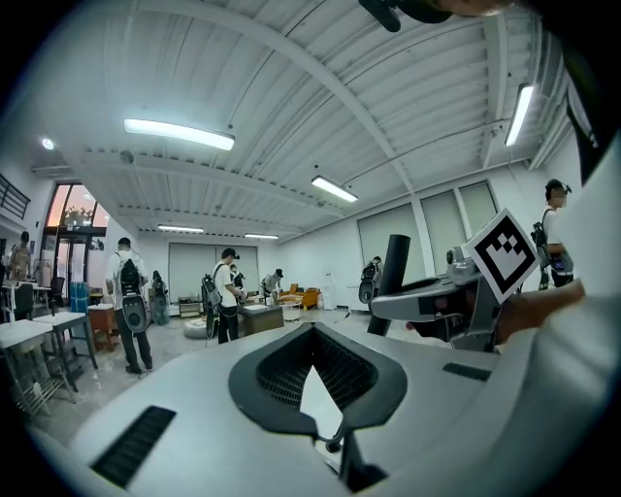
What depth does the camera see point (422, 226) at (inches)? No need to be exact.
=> 111 in
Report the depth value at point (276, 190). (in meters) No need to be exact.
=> 2.68 m
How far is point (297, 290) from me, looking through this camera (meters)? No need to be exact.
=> 5.69 m
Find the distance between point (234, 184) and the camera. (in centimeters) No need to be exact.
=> 217 cm
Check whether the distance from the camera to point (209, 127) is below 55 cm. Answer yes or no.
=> no
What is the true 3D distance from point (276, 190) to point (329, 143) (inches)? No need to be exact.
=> 52 in
